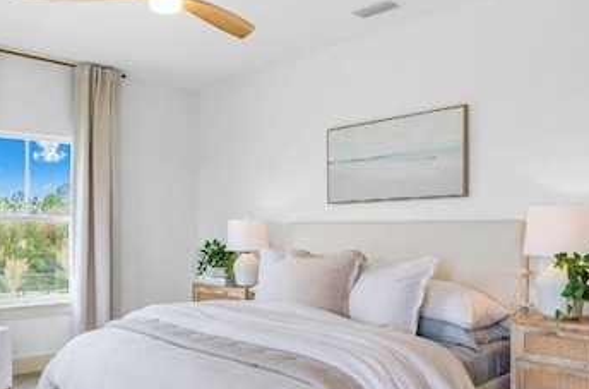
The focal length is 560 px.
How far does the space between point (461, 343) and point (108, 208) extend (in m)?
3.24

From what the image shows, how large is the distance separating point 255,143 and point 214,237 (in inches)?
43.2

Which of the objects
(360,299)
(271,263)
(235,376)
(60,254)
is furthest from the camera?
(60,254)

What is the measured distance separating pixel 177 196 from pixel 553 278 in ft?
12.2

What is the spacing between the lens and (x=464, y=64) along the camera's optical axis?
3943 mm

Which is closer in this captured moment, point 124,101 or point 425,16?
point 425,16

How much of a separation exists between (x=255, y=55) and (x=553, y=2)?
2305mm

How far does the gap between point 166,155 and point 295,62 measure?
163 centimetres

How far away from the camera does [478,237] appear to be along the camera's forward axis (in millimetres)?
3723

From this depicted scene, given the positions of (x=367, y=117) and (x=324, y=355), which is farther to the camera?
(x=367, y=117)

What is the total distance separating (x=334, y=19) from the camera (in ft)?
13.6

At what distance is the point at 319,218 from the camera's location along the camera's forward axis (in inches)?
188

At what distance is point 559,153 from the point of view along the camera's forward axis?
3484 millimetres

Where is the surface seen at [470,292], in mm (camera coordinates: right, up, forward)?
(1016, -580, 3379)

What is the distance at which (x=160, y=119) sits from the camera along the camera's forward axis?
5.63 metres

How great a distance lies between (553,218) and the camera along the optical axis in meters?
3.12

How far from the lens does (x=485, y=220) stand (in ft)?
12.4

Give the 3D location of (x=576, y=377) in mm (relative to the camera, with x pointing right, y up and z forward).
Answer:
(1377, -911, 2865)

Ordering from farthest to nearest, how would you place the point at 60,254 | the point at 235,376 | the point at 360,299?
the point at 60,254
the point at 360,299
the point at 235,376

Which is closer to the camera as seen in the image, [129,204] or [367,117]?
[367,117]

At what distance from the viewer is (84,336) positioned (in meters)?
3.14

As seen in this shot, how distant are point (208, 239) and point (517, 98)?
3294mm

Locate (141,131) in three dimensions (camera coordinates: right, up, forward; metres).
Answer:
(-1.52, 0.62, 5.47)
